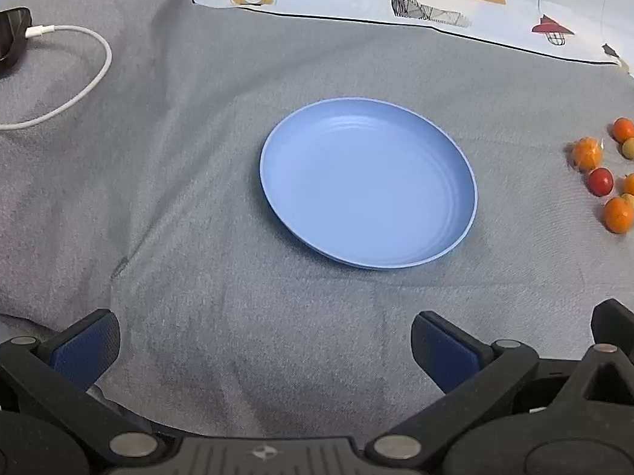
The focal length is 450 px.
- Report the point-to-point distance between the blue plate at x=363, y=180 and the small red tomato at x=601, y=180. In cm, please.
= 27.8
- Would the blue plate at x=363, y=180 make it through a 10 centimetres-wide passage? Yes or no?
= no
